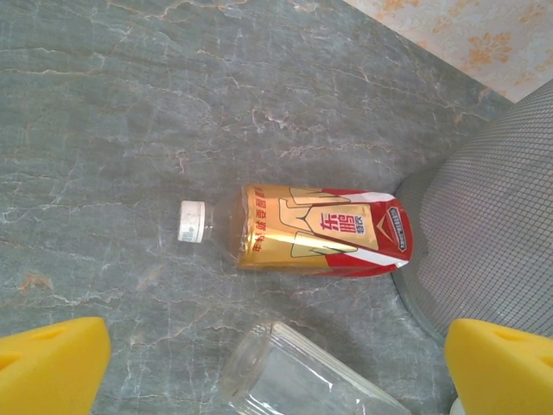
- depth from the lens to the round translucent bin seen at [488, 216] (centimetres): 24
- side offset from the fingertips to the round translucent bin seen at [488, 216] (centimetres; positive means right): +15
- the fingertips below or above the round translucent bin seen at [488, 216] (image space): below
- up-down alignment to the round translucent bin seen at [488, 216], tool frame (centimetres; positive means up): -4
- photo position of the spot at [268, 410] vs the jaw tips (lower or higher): lower
